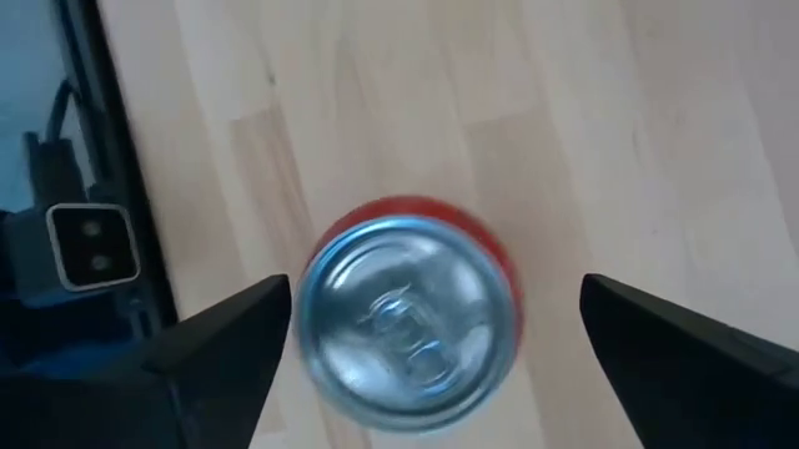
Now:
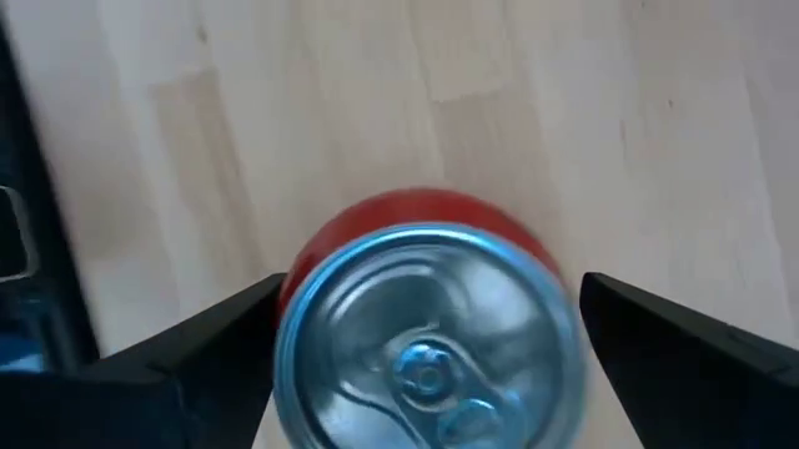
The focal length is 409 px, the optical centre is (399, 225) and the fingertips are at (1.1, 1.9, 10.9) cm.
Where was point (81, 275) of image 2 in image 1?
[171, 277]
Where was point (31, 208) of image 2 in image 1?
[135, 224]
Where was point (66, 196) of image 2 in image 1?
[161, 214]
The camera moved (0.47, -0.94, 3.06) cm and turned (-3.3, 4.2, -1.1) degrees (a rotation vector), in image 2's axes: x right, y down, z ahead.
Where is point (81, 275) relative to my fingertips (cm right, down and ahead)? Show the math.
In image 1: (171, 277)
Lens distortion: small
With the camera's turn undone = (171, 277) rotated by (3.3, -4.2, 1.1) degrees = (131, 250)
Parallax in x = 131 - 81 = 50 px
Pixels from centre = 131 - 399 = -268 px
Depth = (focal length * move right - pixels from centre * move ahead) / parallax = (409 * 0.47 - (-268) * 3.06) / 50 = (192.23 - (-820.08)) / 50 = 1012.31 / 50 = 20.2 cm
Right of the camera ≈ -15.9 cm
Down from the camera ≈ 2.5 cm
Offset = (right, down, depth) - fingertips = (-15.9, 2.5, 20.2) - (1.1, 1.9, 10.9) = (-17.0, 0.6, 9.3) cm
If I closed now, would that point be between the fingertips? no
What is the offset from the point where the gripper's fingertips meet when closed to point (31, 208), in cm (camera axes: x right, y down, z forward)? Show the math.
In image 1: (135, 224)
Lens distortion: small
With the camera's turn undone = (135, 224) rotated by (3.3, -4.2, 1.1) degrees = (90, 194)
Parallax in x = 90 - 31 = 59 px
Pixels from centre = 90 - 399 = -309 px
Depth = (focal length * move right - pixels from centre * move ahead) / parallax = (409 * 0.47 - (-309) * 3.06) / 59 = (192.23 - (-945.54)) / 59 = 1137.77 / 59 = 19.3 cm
Right of the camera ≈ -17.6 cm
Down from the camera ≈ -0.8 cm
Offset = (right, down, depth) - fingertips = (-17.6, -0.8, 19.3) - (1.1, 1.9, 10.9) = (-18.7, -2.7, 8.4) cm
If I closed now, would that point be between the fingertips? no
